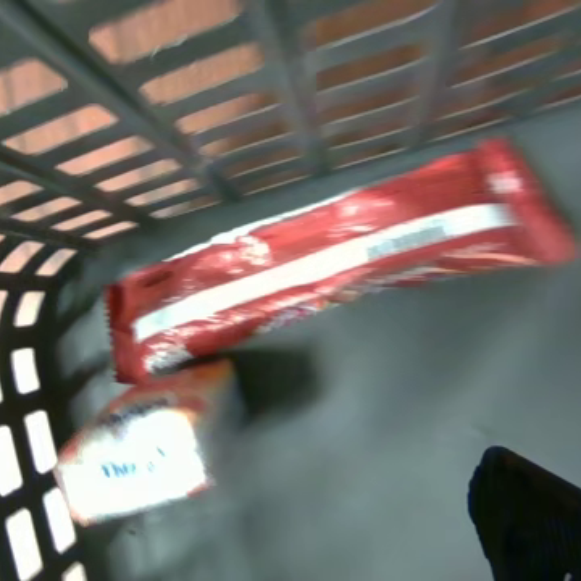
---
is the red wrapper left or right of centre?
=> Right
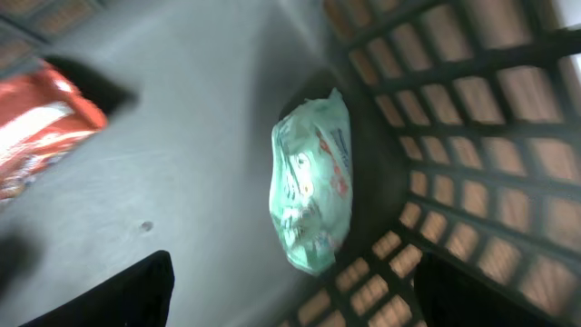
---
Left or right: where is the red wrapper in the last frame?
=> Left
